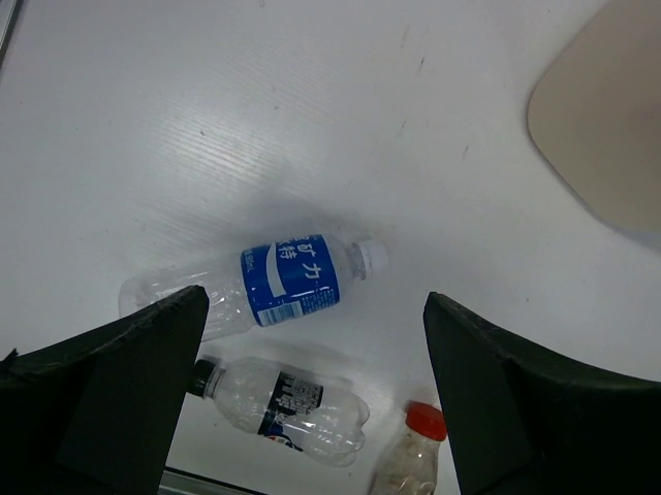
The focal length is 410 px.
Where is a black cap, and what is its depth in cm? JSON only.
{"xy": [200, 378], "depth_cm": 34.2}
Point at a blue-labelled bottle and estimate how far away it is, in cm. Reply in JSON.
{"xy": [276, 283], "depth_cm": 30.0}
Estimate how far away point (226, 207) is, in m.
0.344
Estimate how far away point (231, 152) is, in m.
0.336
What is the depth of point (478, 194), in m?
0.373
